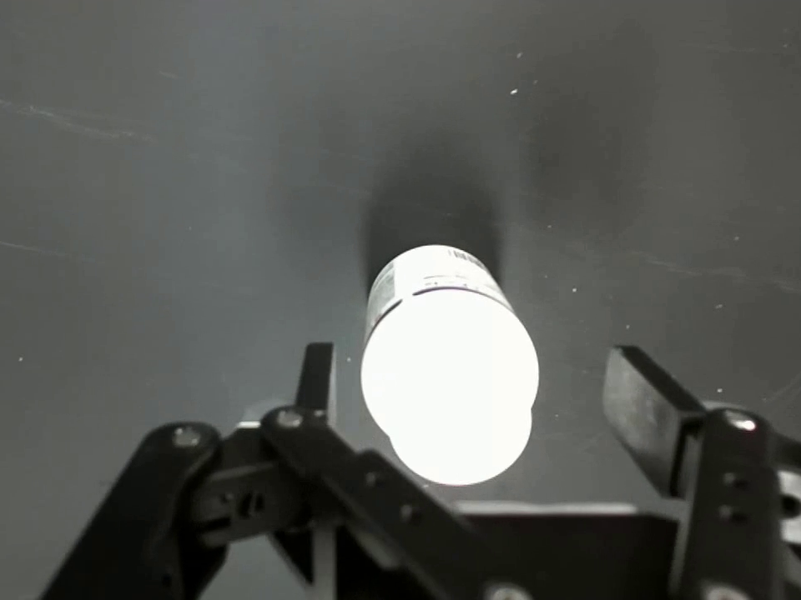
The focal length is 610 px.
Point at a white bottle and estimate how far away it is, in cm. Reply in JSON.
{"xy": [449, 355], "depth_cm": 18.1}
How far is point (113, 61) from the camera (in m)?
0.237
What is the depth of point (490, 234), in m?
0.254
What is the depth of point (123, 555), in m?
0.084
